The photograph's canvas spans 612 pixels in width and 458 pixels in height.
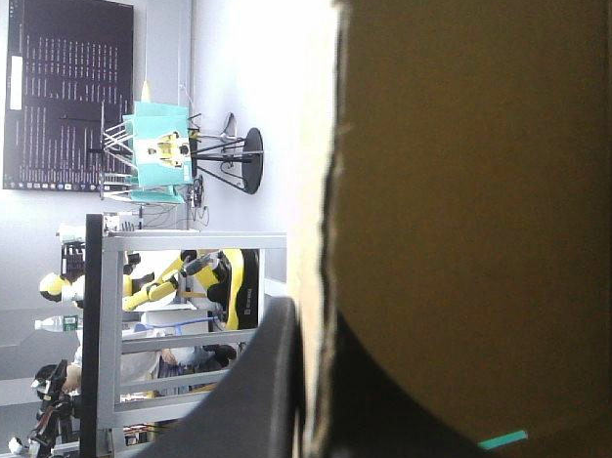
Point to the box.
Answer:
(459, 190)

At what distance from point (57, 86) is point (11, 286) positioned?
184.4 centimetres

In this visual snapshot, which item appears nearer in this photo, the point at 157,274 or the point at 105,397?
the point at 105,397

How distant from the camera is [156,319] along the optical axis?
338.2 cm

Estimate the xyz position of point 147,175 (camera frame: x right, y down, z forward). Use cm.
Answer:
(-107.4, -36.5, 324.7)

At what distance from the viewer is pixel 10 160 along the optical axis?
4.28m

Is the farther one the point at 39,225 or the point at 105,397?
the point at 39,225

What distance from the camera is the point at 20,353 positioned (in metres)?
4.20

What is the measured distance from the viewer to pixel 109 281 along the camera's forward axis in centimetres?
160.2

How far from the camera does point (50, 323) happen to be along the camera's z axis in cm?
191.2

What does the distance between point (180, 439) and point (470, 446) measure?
3.7 centimetres

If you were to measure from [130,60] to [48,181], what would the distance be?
4.478ft

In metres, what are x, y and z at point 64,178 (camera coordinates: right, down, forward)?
(-2.221, -0.469, 4.421)

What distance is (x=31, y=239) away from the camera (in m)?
4.35

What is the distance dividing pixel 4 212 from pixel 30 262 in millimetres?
496

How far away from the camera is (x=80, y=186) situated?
4462 millimetres

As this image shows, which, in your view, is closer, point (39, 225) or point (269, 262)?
point (269, 262)

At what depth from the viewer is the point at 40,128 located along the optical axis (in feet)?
14.23
